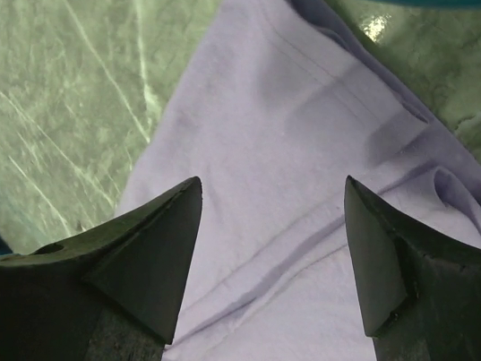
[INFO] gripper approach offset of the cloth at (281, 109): 4.2 cm
